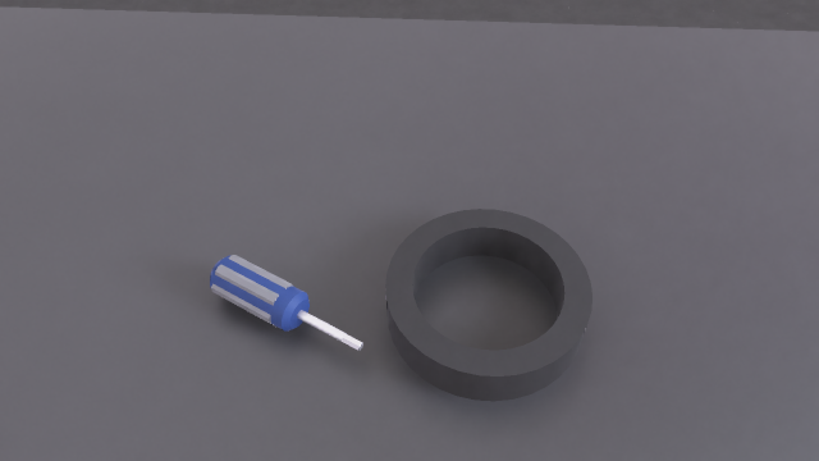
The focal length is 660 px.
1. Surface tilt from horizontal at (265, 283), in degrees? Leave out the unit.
7
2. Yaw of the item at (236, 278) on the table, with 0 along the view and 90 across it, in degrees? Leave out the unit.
58
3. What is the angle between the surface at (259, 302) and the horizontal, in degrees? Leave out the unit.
53
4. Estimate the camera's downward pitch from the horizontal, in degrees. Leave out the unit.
49
